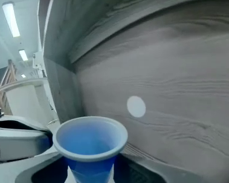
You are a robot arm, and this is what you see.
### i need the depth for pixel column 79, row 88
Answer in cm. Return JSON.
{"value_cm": 40.2}

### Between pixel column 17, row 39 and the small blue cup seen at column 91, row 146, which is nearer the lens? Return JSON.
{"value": "small blue cup seen at column 91, row 146"}

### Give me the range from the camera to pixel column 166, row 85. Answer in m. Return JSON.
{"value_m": 0.151}

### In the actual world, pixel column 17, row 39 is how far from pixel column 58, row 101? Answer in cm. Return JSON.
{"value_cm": 356.1}

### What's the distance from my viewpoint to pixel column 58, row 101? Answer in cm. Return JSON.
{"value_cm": 35.6}

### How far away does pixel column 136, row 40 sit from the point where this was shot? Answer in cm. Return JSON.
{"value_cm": 16.9}

